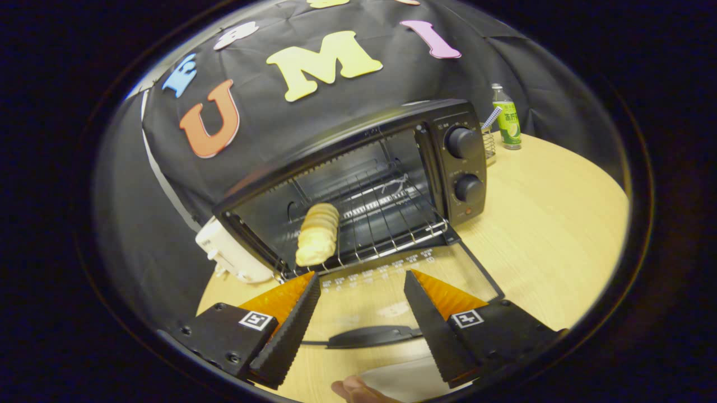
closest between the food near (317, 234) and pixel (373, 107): food near (317, 234)
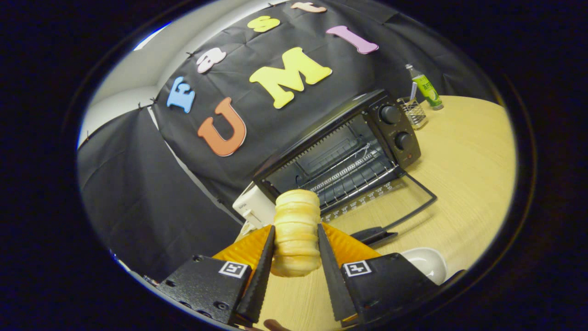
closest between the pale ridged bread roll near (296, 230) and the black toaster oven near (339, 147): pale ridged bread roll
